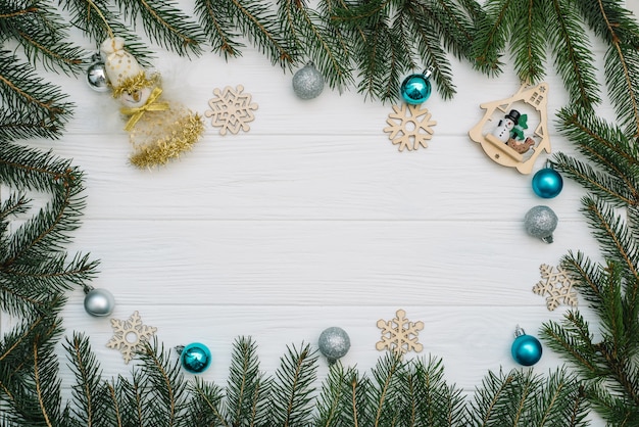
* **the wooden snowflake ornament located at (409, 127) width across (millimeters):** 47
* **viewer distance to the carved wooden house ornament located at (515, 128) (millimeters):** 914
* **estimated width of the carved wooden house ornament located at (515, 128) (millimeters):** 81
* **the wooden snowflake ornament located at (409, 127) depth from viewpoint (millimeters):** 932
